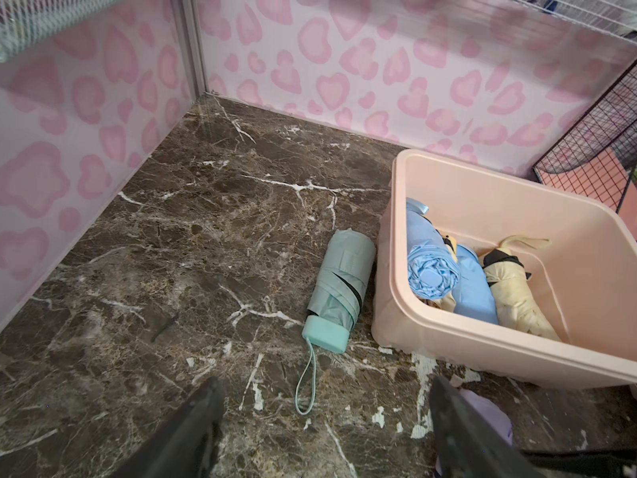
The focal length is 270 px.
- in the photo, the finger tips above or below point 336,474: above
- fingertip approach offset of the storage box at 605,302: 18.4 cm
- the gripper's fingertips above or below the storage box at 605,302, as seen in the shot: below
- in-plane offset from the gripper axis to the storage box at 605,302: right 33.0 cm / down 11.6 cm
